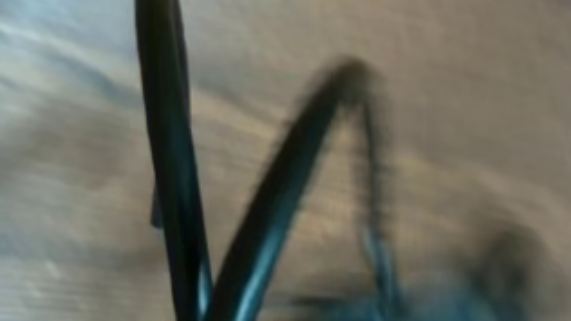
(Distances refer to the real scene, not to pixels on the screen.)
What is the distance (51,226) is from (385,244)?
0.18 metres

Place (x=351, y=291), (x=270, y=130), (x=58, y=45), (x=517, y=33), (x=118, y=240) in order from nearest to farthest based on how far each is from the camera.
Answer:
(x=58, y=45)
(x=118, y=240)
(x=270, y=130)
(x=351, y=291)
(x=517, y=33)

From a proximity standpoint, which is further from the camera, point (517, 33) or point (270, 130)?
point (517, 33)

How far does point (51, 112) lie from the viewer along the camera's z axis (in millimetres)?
199

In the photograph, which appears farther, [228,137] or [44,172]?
[228,137]

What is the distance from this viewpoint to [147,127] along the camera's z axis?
210 millimetres

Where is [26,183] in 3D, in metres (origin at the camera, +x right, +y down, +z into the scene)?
(-0.092, 0.008, 0.199)

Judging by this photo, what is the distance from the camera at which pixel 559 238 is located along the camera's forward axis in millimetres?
424

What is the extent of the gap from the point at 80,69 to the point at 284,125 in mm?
94

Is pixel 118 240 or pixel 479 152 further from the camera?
pixel 479 152

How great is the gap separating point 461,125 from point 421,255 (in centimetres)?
7.5

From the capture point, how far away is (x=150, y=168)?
22.6 cm

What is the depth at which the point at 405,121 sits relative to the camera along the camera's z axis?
305mm

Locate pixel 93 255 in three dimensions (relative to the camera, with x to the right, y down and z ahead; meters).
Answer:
(-0.075, 0.037, 0.221)

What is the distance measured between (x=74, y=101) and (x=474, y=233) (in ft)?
0.84

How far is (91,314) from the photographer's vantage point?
226 millimetres

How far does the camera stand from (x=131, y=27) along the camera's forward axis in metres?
0.21

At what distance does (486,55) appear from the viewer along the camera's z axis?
32.9cm

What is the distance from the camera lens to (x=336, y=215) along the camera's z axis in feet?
0.96

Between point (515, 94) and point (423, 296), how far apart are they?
0.13 metres

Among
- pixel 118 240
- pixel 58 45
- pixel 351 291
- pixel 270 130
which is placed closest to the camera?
pixel 58 45

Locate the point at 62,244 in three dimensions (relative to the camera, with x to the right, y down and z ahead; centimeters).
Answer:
(-8.4, 3.2, 21.2)

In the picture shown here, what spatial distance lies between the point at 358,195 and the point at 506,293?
0.17 m
